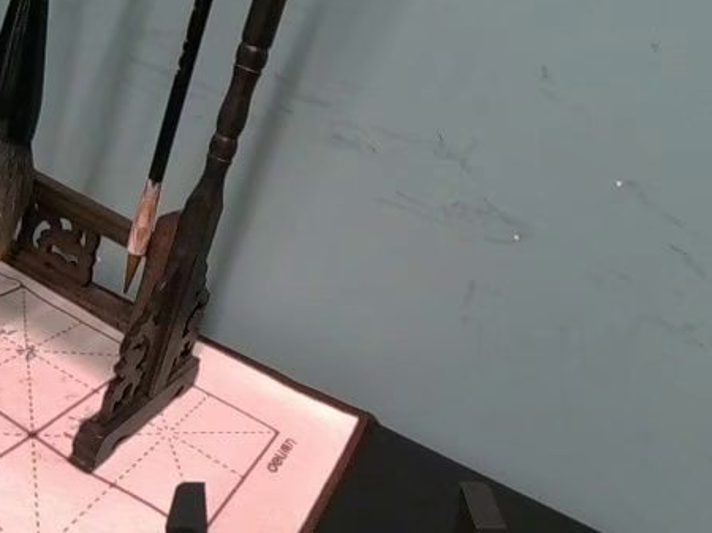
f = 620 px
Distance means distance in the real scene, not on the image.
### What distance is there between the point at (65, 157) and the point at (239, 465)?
25.4 cm

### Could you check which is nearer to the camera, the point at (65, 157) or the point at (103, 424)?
the point at (103, 424)

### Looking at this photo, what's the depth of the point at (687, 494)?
38.9 cm

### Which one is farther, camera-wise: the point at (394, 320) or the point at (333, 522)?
the point at (394, 320)

